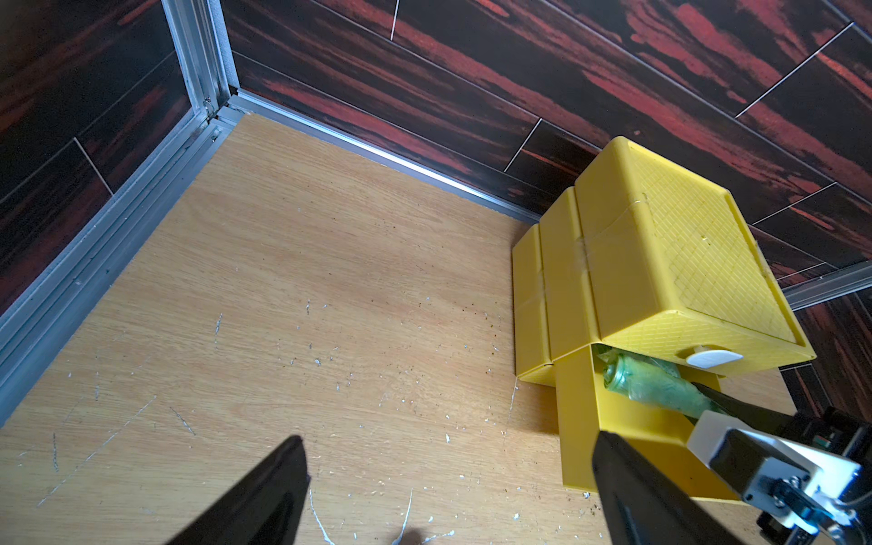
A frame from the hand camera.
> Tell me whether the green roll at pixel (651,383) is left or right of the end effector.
It's right for the green roll at pixel (651,383).
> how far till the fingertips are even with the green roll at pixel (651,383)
About 17.4 centimetres along the axis.
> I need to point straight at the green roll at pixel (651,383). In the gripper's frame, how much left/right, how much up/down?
You'd move 21.2 centimetres to the right and 14.9 centimetres down.
